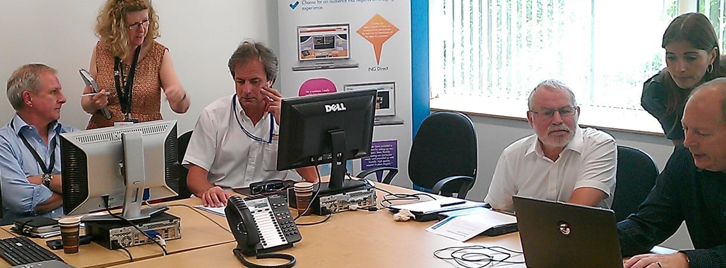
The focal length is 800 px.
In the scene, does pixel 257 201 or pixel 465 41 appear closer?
pixel 257 201

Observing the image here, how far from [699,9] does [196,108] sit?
3.05 m

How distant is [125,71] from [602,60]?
2.77 m

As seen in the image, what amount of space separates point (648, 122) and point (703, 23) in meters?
1.23

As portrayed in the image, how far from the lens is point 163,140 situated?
284 cm

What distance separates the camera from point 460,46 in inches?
225

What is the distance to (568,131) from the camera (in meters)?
3.12

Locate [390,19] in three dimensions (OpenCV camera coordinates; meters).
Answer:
(0.17, -0.73, 5.11)

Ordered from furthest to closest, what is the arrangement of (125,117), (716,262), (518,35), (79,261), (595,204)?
(518,35) > (125,117) > (595,204) > (79,261) > (716,262)

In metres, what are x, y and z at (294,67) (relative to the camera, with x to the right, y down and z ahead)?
(-0.44, -0.43, 5.15)

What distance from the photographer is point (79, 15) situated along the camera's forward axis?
4.65 m

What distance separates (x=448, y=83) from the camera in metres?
5.89

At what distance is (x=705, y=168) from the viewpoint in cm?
229

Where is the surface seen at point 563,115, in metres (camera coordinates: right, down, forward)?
(0.78, -0.07, 3.14)

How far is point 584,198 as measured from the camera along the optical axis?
303 centimetres

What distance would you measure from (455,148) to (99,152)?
2100mm

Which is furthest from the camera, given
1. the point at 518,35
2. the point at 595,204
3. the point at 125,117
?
the point at 518,35

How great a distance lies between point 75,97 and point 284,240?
2.56 metres

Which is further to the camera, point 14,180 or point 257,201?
point 14,180

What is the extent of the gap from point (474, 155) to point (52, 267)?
92.2 inches

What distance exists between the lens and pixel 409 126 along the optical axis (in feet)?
17.3

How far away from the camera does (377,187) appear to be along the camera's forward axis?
3695 millimetres

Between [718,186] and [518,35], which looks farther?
[518,35]
